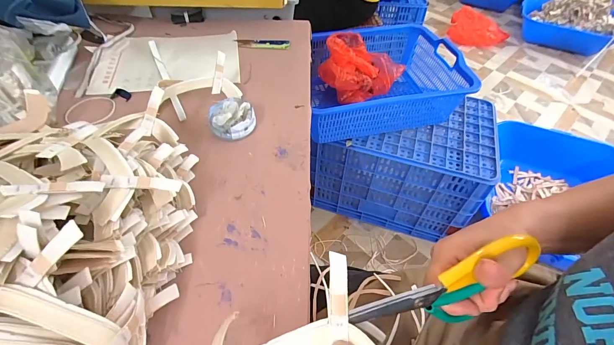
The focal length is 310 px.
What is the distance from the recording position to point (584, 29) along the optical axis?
190.2cm

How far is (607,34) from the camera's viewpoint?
1.873m

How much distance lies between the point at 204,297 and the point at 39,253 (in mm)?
153

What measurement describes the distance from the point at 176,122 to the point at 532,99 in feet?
6.196

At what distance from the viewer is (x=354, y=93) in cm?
99.5

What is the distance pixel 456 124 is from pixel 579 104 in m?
1.198

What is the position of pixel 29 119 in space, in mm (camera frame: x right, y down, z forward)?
(-391, -74, 439)

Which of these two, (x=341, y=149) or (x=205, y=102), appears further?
(x=341, y=149)

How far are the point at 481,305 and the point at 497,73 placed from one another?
1969mm

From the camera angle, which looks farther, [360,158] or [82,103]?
[360,158]

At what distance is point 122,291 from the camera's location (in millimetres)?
285

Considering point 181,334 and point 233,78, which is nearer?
point 181,334

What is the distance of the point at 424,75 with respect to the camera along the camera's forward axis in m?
1.092

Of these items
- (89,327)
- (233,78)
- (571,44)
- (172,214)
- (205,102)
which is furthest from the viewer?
(571,44)

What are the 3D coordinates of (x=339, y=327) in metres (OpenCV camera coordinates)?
(0.022, 0.107, 0.215)

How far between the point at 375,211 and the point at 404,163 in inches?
11.03

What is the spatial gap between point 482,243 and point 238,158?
1.078 ft

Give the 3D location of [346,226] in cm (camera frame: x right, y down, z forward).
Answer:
(15.2, 20.6, 118.3)

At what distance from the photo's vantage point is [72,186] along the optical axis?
0.279 meters

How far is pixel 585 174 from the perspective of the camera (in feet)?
4.089

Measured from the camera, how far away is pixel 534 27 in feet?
6.784

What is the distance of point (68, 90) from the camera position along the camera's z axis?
1.757 ft

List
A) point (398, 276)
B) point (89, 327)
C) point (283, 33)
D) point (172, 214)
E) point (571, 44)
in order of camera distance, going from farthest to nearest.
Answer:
1. point (571, 44)
2. point (283, 33)
3. point (398, 276)
4. point (172, 214)
5. point (89, 327)
